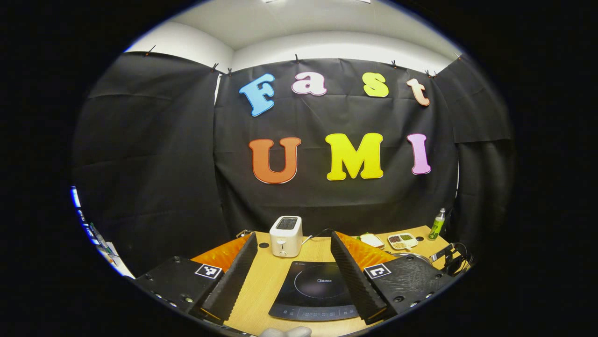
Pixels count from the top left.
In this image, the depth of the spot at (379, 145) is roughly seventy-five centimetres.
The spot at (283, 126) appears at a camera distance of eighty-two centimetres.
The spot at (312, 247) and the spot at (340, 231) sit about twenty-five centimetres from each other.
